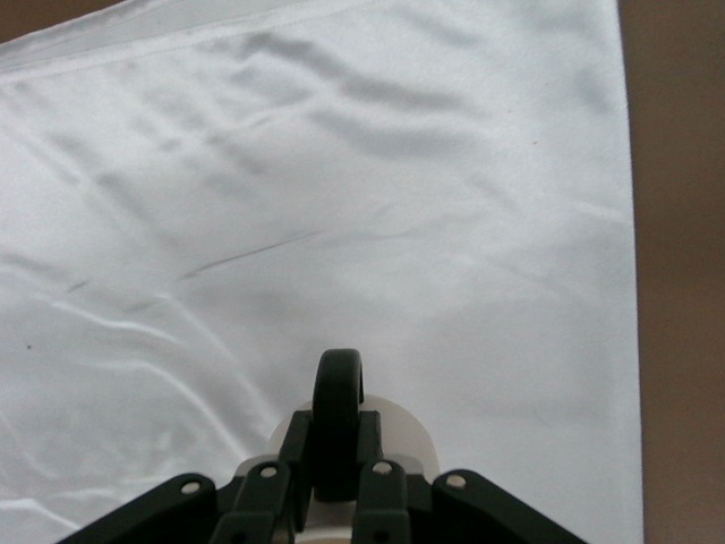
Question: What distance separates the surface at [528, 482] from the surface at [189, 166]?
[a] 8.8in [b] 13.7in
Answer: [b] 13.7in

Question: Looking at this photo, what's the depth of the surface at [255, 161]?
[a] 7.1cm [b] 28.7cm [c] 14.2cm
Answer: [b] 28.7cm

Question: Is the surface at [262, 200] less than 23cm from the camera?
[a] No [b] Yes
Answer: [a] No

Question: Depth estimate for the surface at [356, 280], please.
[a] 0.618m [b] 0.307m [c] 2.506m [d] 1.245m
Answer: [b] 0.307m

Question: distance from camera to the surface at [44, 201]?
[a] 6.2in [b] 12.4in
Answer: [b] 12.4in

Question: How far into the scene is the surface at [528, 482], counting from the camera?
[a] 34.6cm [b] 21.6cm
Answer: [a] 34.6cm

